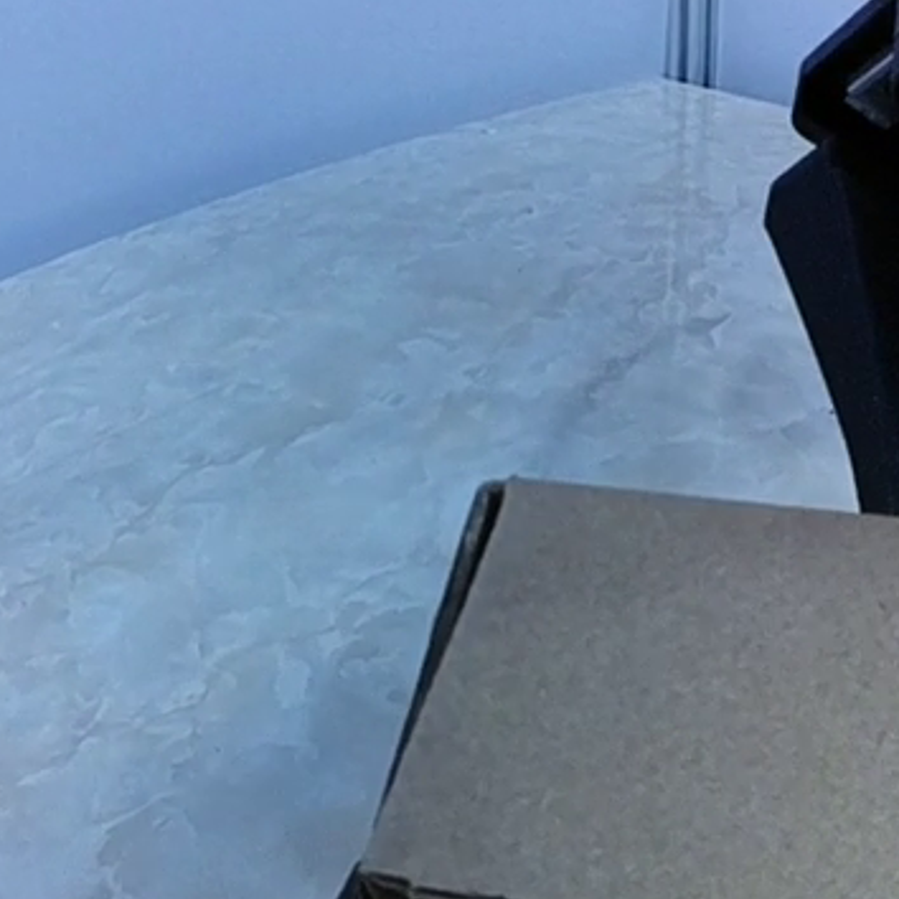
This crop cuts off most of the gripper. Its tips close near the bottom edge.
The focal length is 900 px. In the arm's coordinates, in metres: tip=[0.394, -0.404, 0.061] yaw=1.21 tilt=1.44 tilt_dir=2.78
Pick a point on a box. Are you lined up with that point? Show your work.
Box: pixel (778, 780)
Going straight down, the gripper lands at: (460, 890)
Gap right in the image: about 0.026 m
Gap up in the image: about -0.014 m (as if seen from straight overhead; perspective puts the point's pixel above the landing spot)
Image right, in the arm's axes = (cos(yaw), sin(yaw)) = (cos(1.21), sin(1.21)) = (0.353, 0.936)
Image up, in the arm's axes = (-sin(yaw), cos(yaw)) = (-0.936, 0.353)
Move = gap right * image right + gap up * image up = 0.026 * (0.353, 0.936) + (-0.014) * (-0.936, 0.353) = (0.022, 0.019) m
Goal = tip + move = (0.394, -0.404) + (0.022, 0.019) = (0.416, -0.385) m
Distance to move = sqrt(0.022^2 + 0.019^2) = 0.029 m
Lined up (within 0.02 m)? 0.029 >= 0.02, so no
